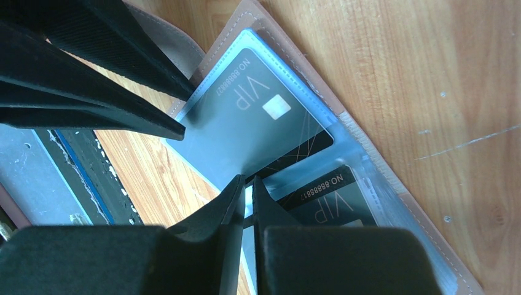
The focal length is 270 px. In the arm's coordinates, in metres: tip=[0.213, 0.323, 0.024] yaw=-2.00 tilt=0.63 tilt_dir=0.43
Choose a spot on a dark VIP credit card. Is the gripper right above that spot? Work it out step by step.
Dark VIP credit card: at (328, 203)
Spot straight below the gripper: (252, 175)
Error right in the picture ≈ 0.048 m
Error up in the picture ≈ 0.012 m (measured in the arm's xy plane; from this camera angle, the point appears below the landing spot)
Picture right, in the arm's axes = (cos(yaw), sin(yaw)) = (cos(-2.00), sin(-2.00)) = (-0.416, -0.909)
Picture up, in the arm's axes = (-sin(yaw), cos(yaw)) = (0.909, -0.416)
Move = error right × picture right + error up × picture up = 0.048 × (-0.416, -0.909) + 0.012 × (0.909, -0.416) = (-0.009, -0.049) m
Goal = tip + move = (0.213, 0.323) + (-0.009, -0.049) = (0.204, 0.274) m
Distance to move = √((-0.009)² + (-0.049)²) = 0.050 m
Lined up (within 0.02 m)? 0.050 ≥ 0.02, so no
